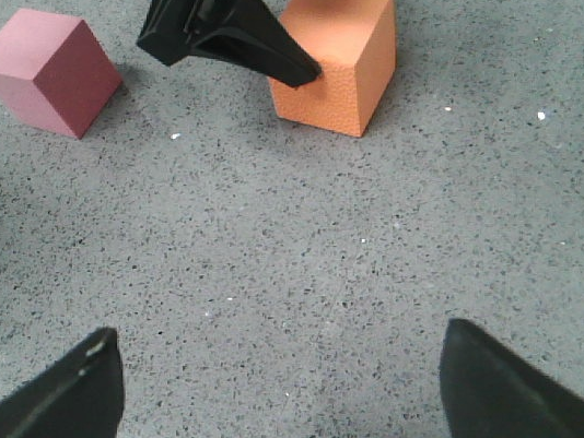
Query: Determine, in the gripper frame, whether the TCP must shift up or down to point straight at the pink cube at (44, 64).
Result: Shift up.
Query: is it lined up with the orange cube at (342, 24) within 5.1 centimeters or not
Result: no
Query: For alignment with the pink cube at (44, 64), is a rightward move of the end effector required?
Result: no
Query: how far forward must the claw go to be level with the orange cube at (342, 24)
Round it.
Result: 23 centimeters more.
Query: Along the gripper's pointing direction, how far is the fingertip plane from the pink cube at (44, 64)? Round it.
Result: Still 26 centimeters.
